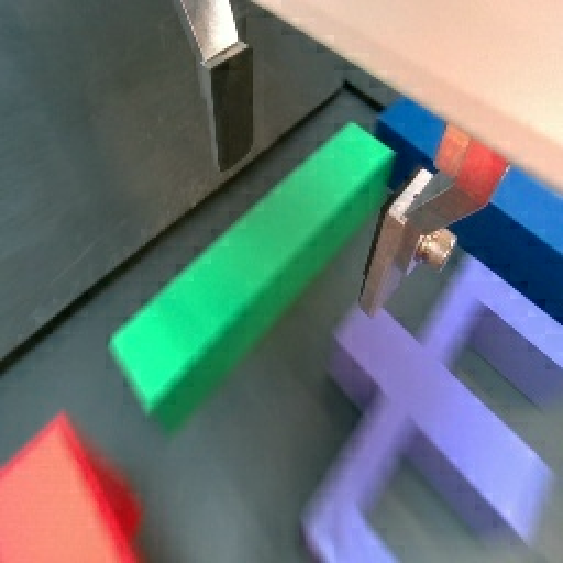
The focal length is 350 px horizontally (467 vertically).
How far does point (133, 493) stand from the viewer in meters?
0.170

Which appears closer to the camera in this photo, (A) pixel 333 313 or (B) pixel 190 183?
(A) pixel 333 313

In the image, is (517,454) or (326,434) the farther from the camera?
(326,434)

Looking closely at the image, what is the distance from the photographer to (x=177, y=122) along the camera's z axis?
9.53 inches

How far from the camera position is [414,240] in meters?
0.115

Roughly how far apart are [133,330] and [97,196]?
0.276 feet

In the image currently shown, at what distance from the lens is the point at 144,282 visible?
0.232 meters

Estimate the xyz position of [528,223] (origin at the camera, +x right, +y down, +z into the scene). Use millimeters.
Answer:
(157, -28, 211)

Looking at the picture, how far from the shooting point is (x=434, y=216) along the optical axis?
10.4cm

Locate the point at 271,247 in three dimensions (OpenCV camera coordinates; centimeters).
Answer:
(-0.2, -1.6, 20.0)

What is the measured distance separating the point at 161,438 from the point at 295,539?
0.080m

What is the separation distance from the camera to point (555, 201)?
0.219 m

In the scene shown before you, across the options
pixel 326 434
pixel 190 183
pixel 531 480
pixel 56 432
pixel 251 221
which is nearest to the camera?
pixel 56 432

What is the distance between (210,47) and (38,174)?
0.137 m

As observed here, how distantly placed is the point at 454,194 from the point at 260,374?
0.136 meters

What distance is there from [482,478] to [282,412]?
0.321ft

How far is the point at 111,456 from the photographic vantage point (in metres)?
0.181

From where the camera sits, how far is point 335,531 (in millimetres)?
140

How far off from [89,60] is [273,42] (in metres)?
0.140

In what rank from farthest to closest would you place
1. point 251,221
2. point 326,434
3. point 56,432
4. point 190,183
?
point 190,183, point 251,221, point 326,434, point 56,432

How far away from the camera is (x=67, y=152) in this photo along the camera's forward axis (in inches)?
8.16

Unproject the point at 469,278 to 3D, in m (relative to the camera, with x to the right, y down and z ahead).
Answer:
(0.113, -0.003, 0.199)

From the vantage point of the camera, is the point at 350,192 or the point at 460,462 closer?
the point at 460,462
